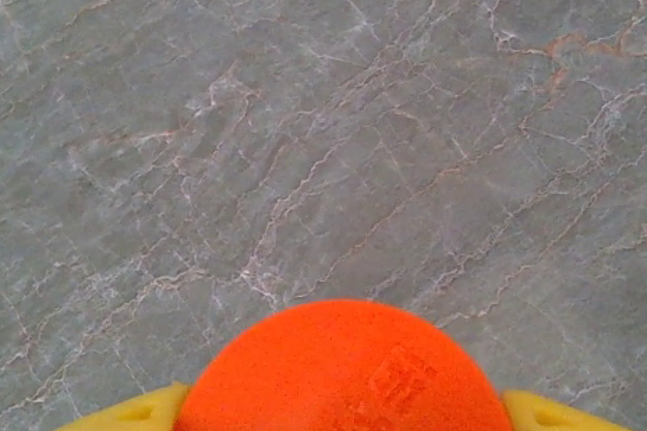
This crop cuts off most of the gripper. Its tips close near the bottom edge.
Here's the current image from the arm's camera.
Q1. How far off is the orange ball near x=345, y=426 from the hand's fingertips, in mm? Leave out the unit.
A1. 23

